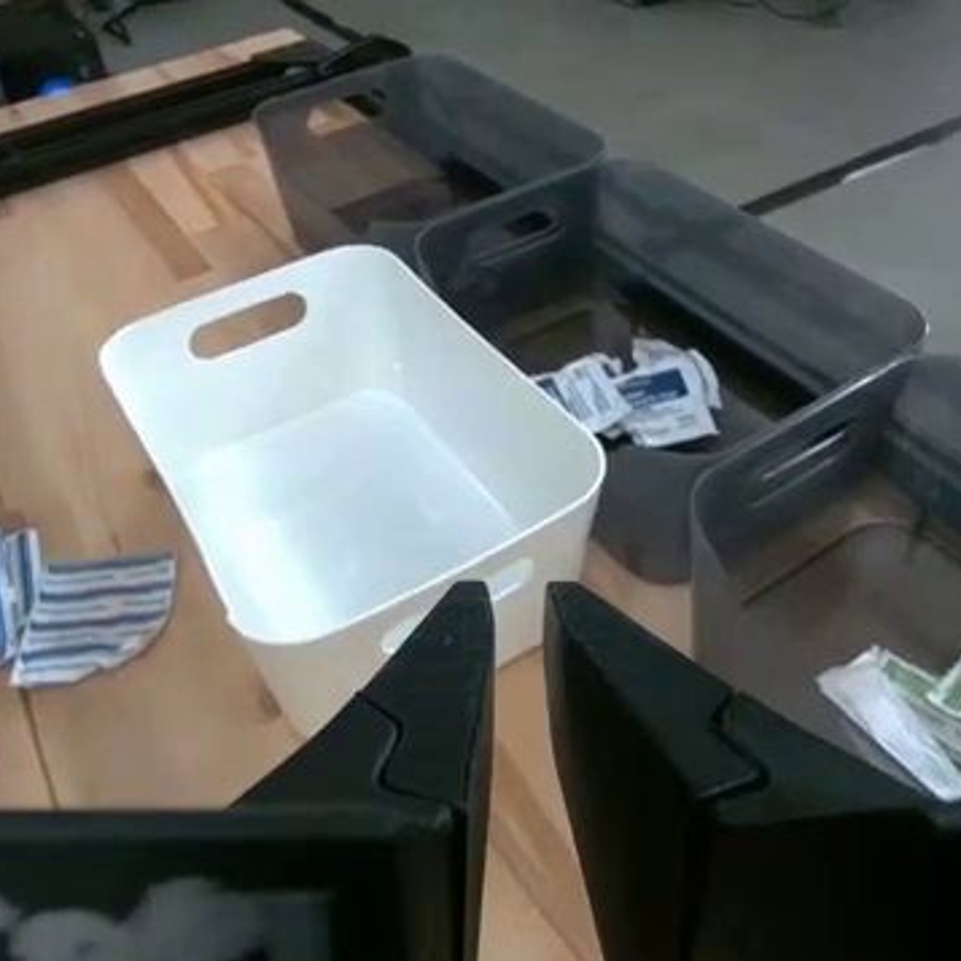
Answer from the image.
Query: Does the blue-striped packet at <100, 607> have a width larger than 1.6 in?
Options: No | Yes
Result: Yes
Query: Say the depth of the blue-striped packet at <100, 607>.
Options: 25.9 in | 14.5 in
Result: 14.5 in
